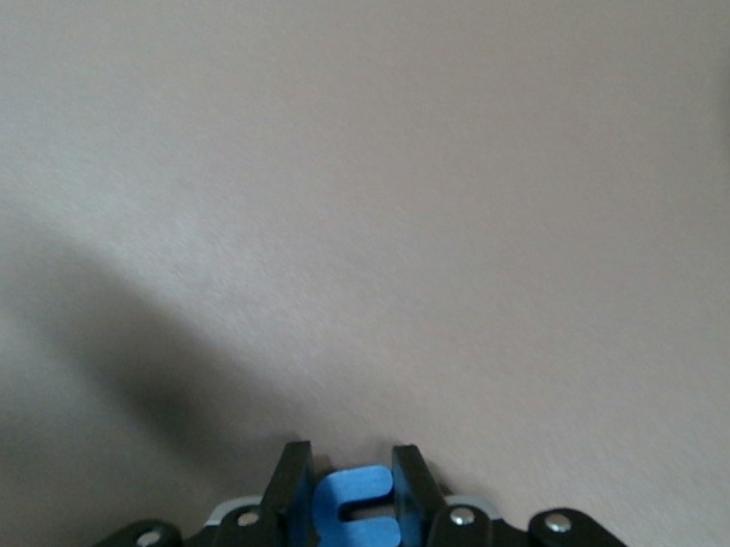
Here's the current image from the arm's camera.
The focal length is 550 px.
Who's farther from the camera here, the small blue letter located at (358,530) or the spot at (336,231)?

The spot at (336,231)

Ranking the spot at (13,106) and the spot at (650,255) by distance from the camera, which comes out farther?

The spot at (13,106)

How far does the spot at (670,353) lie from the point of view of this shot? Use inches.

6.4 inches

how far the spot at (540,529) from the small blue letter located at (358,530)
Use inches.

2.3 inches

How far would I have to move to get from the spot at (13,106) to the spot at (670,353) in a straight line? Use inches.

10.4 inches

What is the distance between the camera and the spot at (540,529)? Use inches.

4.2 inches

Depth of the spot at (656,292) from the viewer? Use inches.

6.7 inches

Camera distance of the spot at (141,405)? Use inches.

7.0 inches

